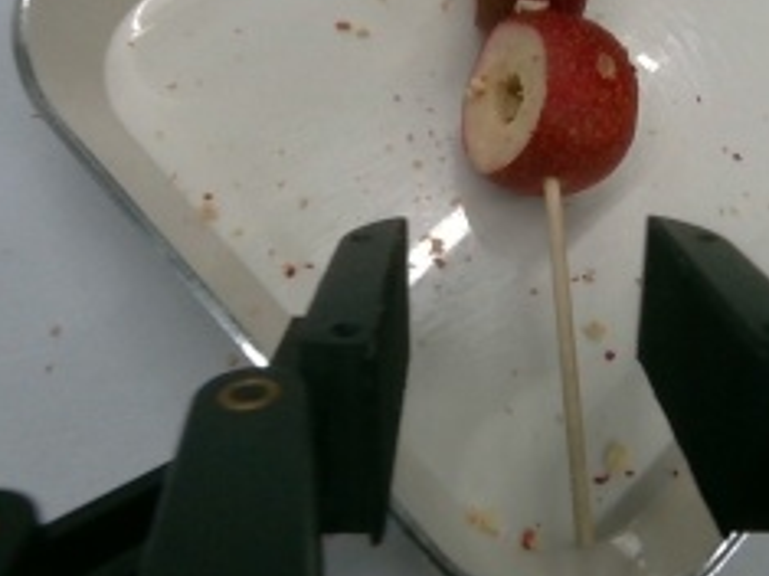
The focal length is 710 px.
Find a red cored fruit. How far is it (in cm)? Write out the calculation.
Pixel: (551, 109)
Edges: (549, 14), (549, 175)
Apparent size = 175 − 14 = 161 px
True size ≈ 2.2 cm
Distance = focal length × true size ÷ apparent size = 710 × 2.2 ÷ 161 = 9.7 cm
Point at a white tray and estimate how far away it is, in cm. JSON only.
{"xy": [250, 40], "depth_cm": 13.9}
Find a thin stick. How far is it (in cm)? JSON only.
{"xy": [551, 181], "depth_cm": 10.1}
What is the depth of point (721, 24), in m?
0.150
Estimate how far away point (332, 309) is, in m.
0.075
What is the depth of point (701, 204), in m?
0.136
